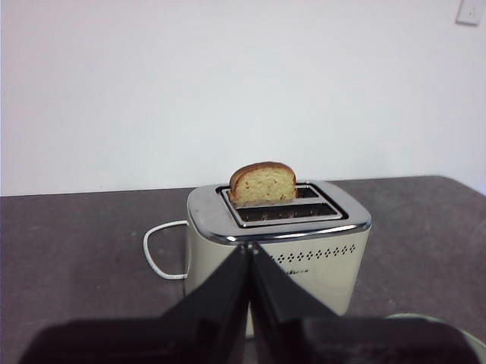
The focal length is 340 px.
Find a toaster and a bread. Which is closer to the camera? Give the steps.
Toaster: at (314, 233), depth ≈ 42.9 cm
Bread: at (266, 182), depth ≈ 49.6 cm
Compare the depths: 42.9 < 49.6
Closer to the camera: toaster
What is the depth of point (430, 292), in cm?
61.7
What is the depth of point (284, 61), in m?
0.85
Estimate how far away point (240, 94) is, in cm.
85.4
